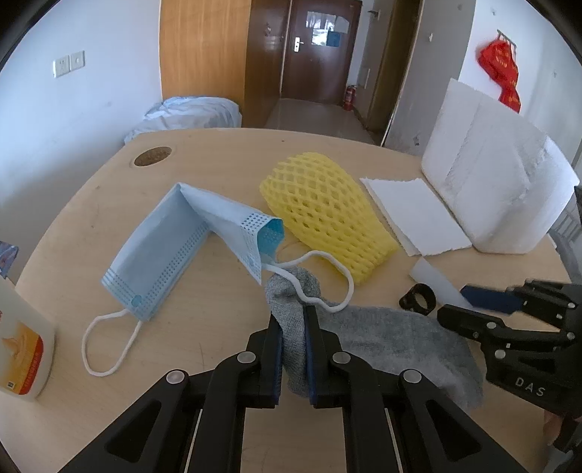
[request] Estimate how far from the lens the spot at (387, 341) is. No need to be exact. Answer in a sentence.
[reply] The camera is 12 cm from the spot at (387, 341).
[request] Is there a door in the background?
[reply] Yes, there is
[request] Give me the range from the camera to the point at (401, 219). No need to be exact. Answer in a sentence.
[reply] The depth is 21 cm.
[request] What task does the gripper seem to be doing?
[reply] Picking up a grey cloth
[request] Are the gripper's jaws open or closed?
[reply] Closed, pinching grey fabric
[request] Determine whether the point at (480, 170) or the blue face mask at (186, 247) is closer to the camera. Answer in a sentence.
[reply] The blue face mask at (186, 247) is closer.
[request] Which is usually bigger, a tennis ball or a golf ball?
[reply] A tennis ball is usually bigger than a golf ball.
